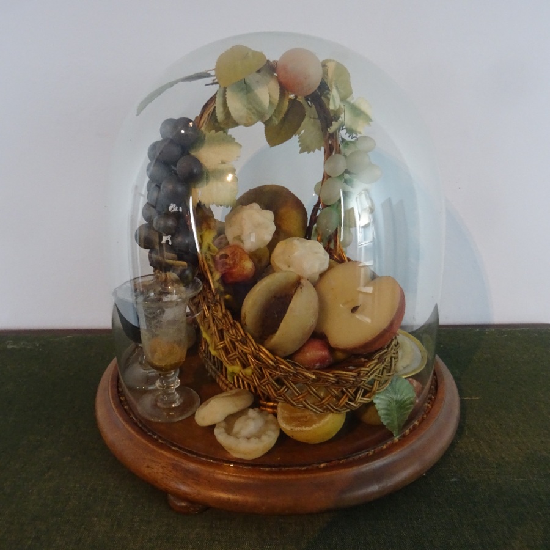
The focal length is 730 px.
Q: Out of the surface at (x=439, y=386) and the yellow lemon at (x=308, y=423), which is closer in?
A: the yellow lemon at (x=308, y=423)
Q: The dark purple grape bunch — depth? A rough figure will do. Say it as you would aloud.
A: twenty-four inches
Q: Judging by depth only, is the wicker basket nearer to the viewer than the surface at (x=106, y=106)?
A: yes
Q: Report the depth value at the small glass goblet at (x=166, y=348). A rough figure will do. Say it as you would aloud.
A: twenty-four inches
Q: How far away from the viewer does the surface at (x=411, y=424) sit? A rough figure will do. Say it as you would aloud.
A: twenty-four inches
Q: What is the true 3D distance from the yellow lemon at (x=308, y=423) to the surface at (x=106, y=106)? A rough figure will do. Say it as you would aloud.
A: seventeen inches
